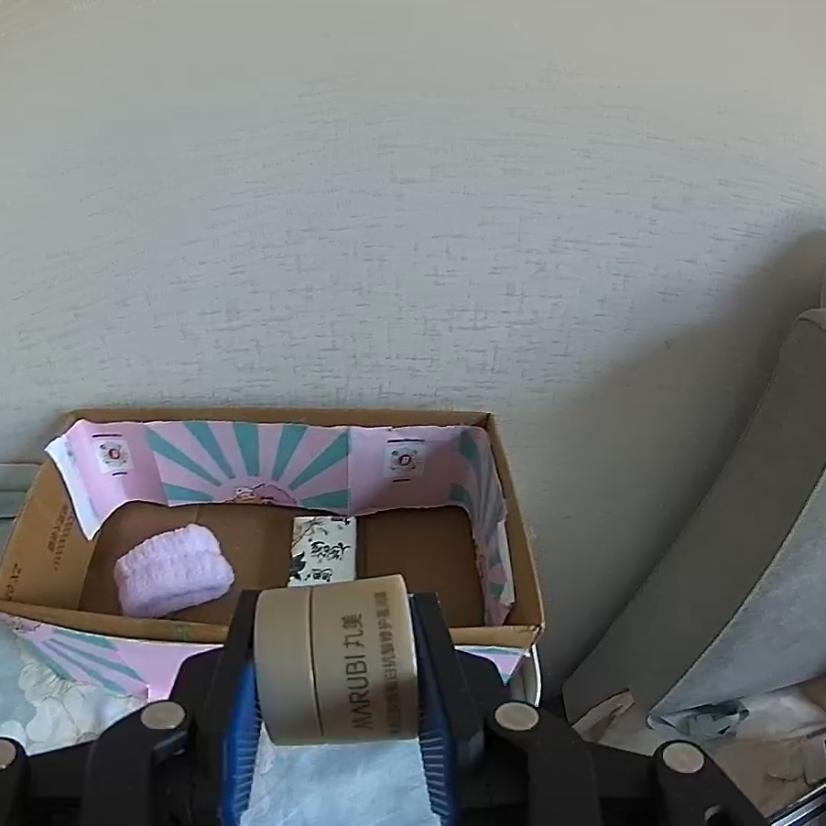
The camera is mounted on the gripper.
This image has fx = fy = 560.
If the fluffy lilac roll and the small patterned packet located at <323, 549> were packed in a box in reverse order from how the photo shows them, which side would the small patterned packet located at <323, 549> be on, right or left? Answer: left
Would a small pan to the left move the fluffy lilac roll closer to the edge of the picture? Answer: no
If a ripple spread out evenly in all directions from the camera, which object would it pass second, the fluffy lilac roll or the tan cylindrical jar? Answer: the fluffy lilac roll
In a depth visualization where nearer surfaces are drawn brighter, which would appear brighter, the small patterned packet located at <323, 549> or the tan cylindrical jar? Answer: the tan cylindrical jar
